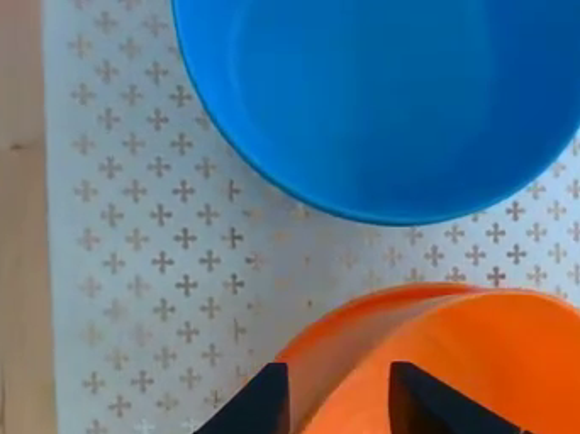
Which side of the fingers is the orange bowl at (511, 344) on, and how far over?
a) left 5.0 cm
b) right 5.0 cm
b
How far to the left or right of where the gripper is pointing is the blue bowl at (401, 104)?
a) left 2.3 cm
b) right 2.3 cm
b
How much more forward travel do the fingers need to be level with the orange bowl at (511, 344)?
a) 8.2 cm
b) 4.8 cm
b
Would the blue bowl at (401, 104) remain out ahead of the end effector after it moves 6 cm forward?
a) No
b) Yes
b
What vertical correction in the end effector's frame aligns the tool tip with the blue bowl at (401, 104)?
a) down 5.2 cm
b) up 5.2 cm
b
